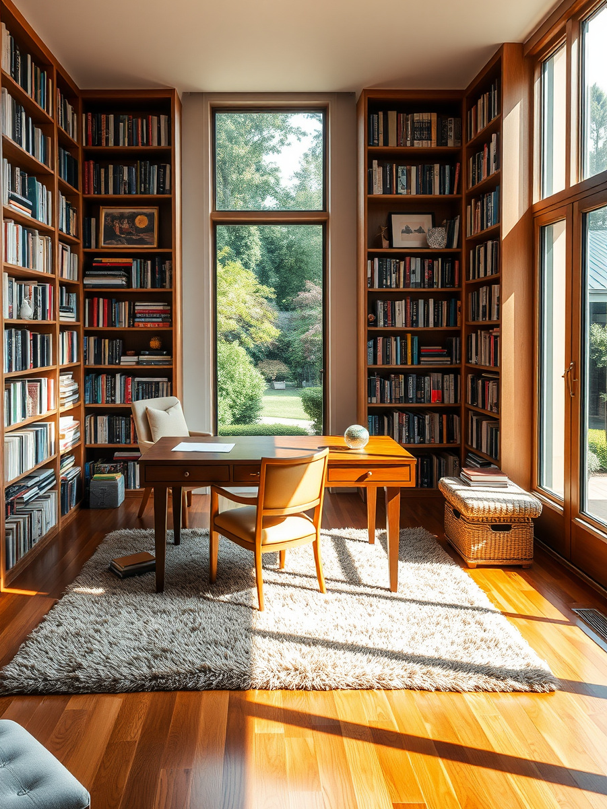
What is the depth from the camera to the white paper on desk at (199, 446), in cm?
352.7
